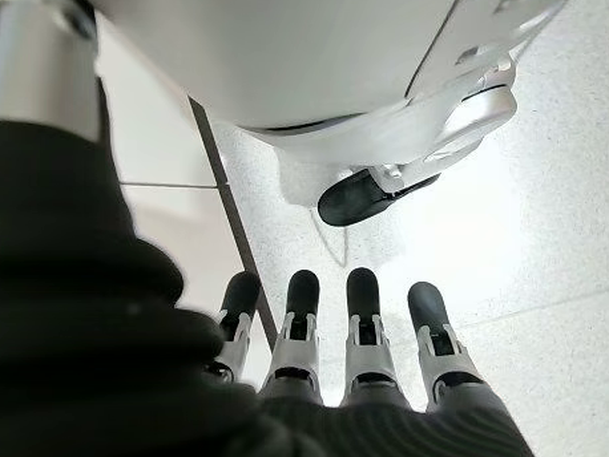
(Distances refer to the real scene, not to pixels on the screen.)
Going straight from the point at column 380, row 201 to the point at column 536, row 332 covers 276 mm.
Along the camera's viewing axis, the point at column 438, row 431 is 72 mm out.
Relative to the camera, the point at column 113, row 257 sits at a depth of 61 mm.
